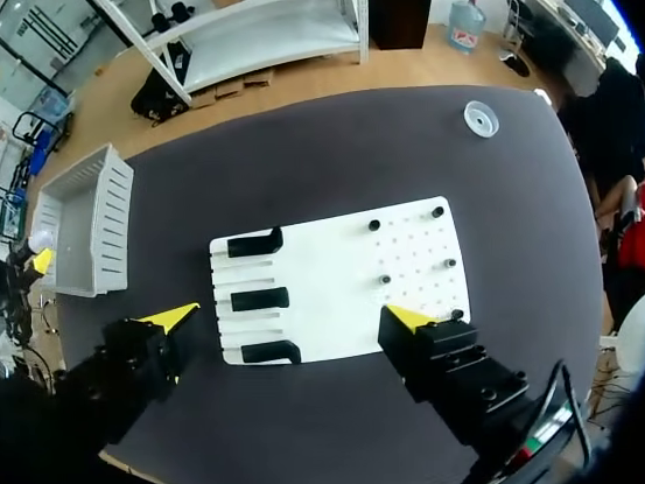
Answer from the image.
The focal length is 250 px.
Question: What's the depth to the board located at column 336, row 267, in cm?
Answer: Approximately 27.1 cm.

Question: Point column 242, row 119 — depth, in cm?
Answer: Point column 242, row 119 sits about 32.7 cm away.

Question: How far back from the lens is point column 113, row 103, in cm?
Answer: Estimated at 140.4 cm.

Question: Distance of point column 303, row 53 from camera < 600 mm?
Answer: Nope.

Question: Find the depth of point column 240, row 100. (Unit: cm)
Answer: About 122.1 cm.

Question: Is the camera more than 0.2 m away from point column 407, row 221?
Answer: Yep.

